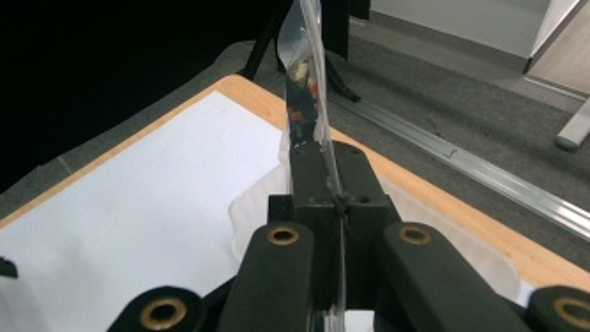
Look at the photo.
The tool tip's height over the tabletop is 31.0 centimeters.
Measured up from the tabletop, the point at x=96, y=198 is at 0.0 centimeters.
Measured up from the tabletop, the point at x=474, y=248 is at 9.2 centimeters.
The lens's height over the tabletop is 39.8 centimeters.
